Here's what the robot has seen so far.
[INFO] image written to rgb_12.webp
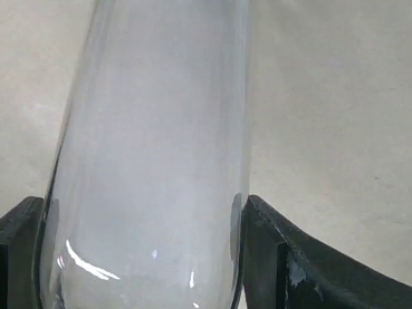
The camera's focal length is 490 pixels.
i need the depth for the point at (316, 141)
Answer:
29.2 centimetres
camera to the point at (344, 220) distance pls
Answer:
29.6 centimetres
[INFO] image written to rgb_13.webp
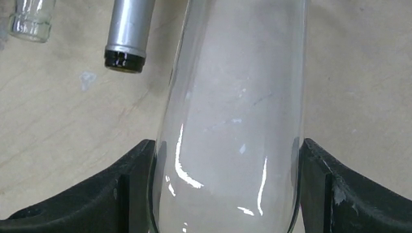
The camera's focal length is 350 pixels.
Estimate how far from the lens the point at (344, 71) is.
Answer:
25.3 centimetres
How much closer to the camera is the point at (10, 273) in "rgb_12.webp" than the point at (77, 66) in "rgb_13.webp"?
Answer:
22.5 centimetres
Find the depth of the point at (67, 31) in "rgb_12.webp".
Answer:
30.2 centimetres
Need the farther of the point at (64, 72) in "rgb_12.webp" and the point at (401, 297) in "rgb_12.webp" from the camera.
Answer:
the point at (64, 72) in "rgb_12.webp"
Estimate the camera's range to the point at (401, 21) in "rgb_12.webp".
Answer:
27.9 centimetres
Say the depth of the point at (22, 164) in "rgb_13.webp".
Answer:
32.7 centimetres
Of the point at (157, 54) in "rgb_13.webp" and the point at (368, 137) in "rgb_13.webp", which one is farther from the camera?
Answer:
the point at (157, 54) in "rgb_13.webp"
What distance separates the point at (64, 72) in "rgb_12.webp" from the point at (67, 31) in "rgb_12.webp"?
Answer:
2.6 centimetres
